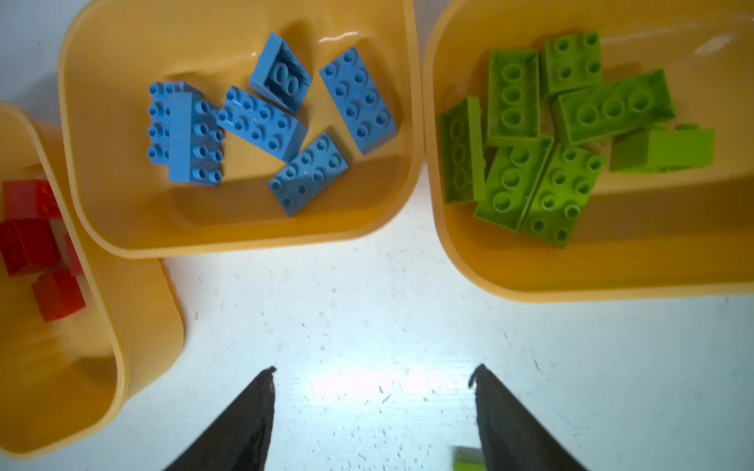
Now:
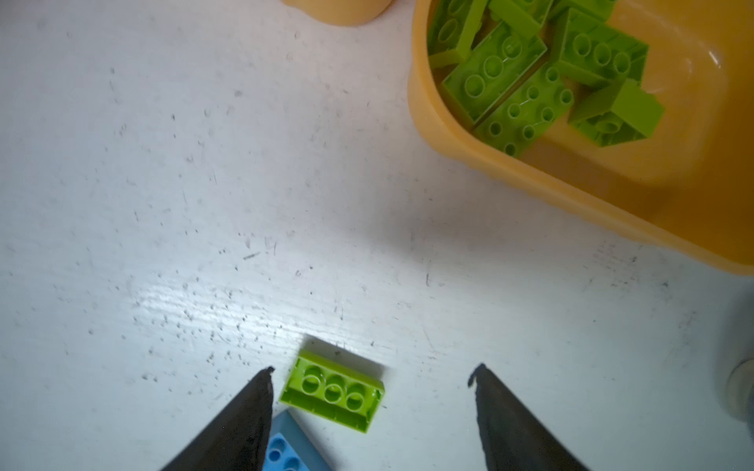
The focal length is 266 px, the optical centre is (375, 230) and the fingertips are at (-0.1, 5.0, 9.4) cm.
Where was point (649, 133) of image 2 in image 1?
[709, 162]
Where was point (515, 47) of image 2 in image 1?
[523, 154]
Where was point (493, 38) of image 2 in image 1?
[501, 156]
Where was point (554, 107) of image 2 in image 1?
[587, 178]
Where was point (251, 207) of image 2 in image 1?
[372, 364]
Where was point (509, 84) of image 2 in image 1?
[533, 184]
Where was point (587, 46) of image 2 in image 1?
[593, 112]
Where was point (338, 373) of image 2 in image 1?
out of view
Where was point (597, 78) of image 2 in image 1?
[617, 133]
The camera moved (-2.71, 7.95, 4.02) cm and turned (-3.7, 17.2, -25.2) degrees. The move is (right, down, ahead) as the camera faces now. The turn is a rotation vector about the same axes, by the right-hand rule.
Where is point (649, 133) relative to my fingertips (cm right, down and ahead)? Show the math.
Match in image 1: (709, 162)
Lens distortion: small
With the camera's turn undone = (709, 162) rotated by (3.7, -17.2, 25.2) degrees = (559, 261)
Disparity in y = 261 - 133 = 128 px
Pixels from centre = 261 - 230 = 31 px
Depth = (focal length * move down - pixels from centre * move ahead) / disparity = (266 * 7.95 - 31 * 4.02) / 128 = (2114.7 - 124.62) / 128 = 1990.08 / 128 = 15.5 cm
Right of the camera ~ 16.0 cm
Down from the camera ~ -5.3 cm
Offset = (right, down, depth) - fingertips = (16.0, -5.3, 15.5) - (-0.1, 5.0, 9.4) = (16.1, -10.3, 6.1) cm
Between the fingers? no
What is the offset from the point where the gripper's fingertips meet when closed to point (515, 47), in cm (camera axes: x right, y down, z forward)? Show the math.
Match in image 1: (523, 154)
Lens distortion: small
With the camera's turn undone = (523, 154) rotated by (3.7, -17.2, 25.2) degrees = (453, 193)
Disparity in y = 193 - 47 = 146 px
Pixels from centre = 193 - 230 = -37 px
Depth = (focal length * move down - pixels from centre * move ahead) / disparity = (266 * 7.95 - (-37) * 4.02) / 146 = (2114.7 - (-148.74)) / 146 = 2263.44 / 146 = 15.5 cm
Right of the camera ~ 8.2 cm
Down from the camera ~ -10.0 cm
Offset = (right, down, depth) - fingertips = (8.2, -10.0, 15.5) - (-0.1, 5.0, 9.4) = (8.3, -15.0, 6.1) cm
Between the fingers? no
